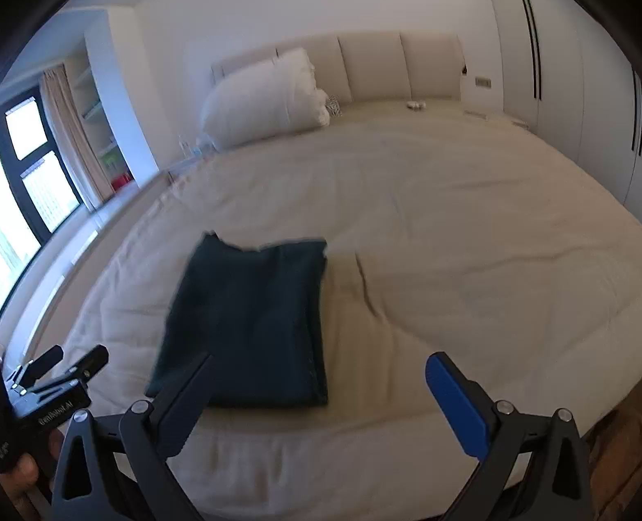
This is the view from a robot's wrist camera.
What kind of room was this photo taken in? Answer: A bedroom
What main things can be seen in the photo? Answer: Bed, white pillow, dark teal cloth, window, curtain, wardrobe, gripper jaws
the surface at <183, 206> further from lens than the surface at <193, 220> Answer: Yes
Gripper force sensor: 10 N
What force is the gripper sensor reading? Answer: The gripper force sensor reads 10 N.
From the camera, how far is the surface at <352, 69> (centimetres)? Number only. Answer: 155.6
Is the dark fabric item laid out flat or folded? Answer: It is folded into a rough rectangle.
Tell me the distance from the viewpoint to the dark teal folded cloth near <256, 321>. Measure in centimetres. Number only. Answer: 30.6
